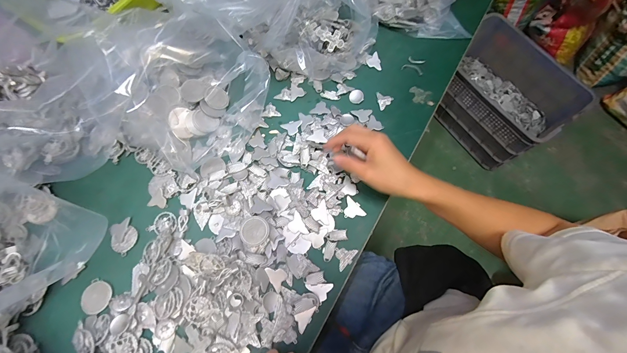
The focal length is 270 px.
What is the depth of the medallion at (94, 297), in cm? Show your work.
Opposite edges: (96, 279), (96, 314)
Actual size ≈ 4.7 cm
Apparent size = 314 - 279 = 35 px
Distance from the camera = focal length · actual size / apparent size = 270 · 4.7 / 35 = 36.3 cm
